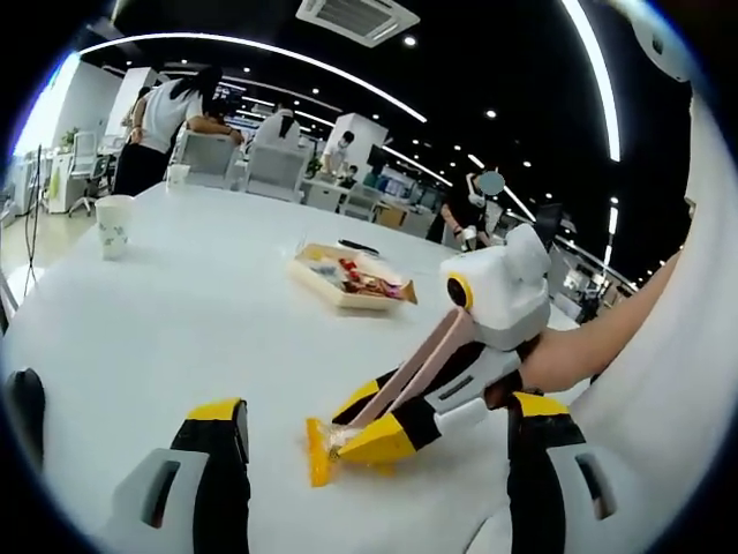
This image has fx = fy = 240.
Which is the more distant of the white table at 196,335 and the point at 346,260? the point at 346,260
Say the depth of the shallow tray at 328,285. 349 millimetres
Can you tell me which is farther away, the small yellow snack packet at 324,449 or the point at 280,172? the point at 280,172
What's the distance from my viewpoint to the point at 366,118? 4593 millimetres
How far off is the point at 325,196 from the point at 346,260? 2509 millimetres
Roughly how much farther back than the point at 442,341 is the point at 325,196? 2579 millimetres
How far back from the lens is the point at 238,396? 165 millimetres
